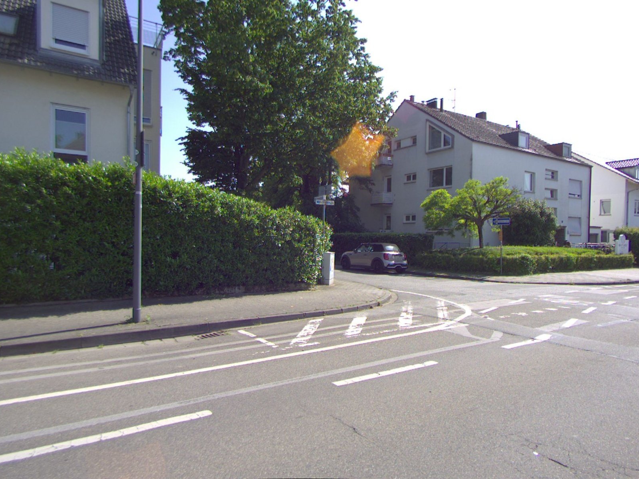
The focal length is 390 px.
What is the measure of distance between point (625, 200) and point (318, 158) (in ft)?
122

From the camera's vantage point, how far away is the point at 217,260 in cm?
973

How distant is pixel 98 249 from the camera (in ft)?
26.7

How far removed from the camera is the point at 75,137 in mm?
12361

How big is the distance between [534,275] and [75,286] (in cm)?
1644

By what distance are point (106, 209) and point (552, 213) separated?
85.8ft

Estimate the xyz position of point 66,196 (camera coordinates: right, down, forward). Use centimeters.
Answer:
(-507, -83, 773)

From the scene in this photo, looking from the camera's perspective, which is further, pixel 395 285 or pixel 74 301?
pixel 395 285

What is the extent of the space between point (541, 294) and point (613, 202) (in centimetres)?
3530

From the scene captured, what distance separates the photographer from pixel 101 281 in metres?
8.31

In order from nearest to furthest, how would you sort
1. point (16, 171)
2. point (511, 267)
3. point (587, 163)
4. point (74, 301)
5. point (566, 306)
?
point (16, 171) → point (74, 301) → point (566, 306) → point (511, 267) → point (587, 163)

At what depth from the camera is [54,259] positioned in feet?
29.4

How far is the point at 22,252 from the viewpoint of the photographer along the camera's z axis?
293 inches

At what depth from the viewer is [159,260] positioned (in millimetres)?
8853

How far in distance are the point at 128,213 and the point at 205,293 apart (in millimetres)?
2523

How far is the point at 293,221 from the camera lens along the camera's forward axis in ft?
36.8

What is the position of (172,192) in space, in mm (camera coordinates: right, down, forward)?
(-3352, -1019, 8838)

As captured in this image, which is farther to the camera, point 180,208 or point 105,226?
point 180,208

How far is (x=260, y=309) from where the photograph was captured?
26.4 feet

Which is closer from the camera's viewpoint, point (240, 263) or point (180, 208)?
point (180, 208)

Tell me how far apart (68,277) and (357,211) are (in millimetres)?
28066

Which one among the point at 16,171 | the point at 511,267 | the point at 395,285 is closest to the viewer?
the point at 16,171

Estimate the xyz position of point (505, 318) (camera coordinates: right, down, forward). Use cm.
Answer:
(361, 148, 776)
